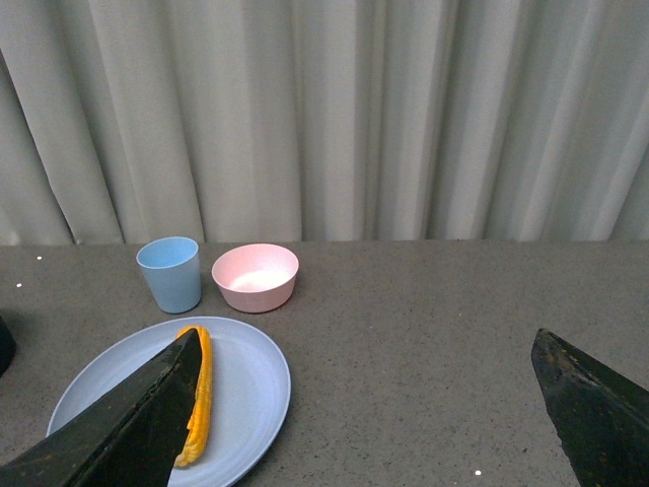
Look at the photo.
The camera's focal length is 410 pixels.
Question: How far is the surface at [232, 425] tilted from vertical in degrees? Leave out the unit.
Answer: 88

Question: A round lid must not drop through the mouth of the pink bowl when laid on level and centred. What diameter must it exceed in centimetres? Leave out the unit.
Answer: 11

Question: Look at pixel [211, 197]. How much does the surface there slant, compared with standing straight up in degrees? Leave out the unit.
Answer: 4

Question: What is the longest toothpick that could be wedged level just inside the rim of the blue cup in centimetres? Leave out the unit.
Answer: 7

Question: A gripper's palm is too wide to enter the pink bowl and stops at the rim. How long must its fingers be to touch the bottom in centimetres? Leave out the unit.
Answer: 4

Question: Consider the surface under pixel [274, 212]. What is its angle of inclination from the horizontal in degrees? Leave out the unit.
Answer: 84

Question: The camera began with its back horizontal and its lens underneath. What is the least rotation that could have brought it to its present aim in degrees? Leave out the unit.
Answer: 61

